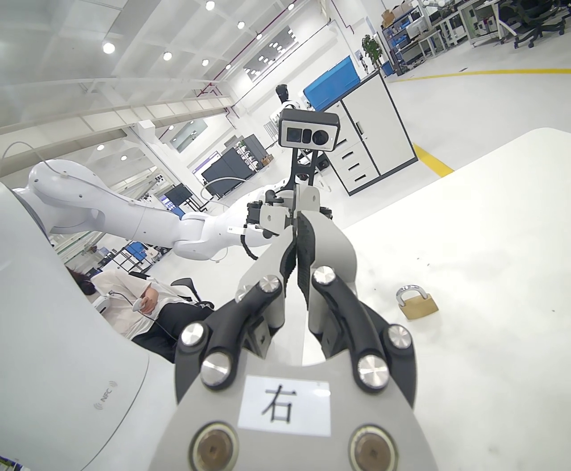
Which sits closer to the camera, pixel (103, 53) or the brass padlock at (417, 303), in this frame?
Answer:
the brass padlock at (417, 303)
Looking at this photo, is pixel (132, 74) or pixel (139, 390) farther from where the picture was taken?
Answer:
pixel (132, 74)
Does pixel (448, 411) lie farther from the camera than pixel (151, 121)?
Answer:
no
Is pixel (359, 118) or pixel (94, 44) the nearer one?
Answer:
pixel (359, 118)
